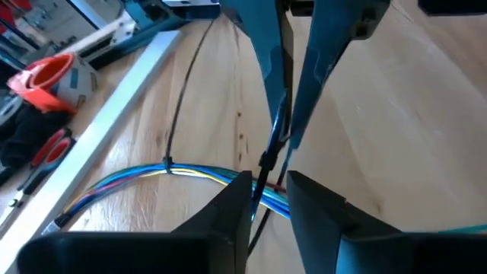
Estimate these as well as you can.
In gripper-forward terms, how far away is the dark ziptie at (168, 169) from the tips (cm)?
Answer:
Around 12.2 cm forward.
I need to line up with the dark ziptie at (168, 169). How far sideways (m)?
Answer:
0.086 m to the left, roughly.
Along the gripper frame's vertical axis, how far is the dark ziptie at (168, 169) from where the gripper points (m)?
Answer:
It's 0.056 m down in the gripper's frame.
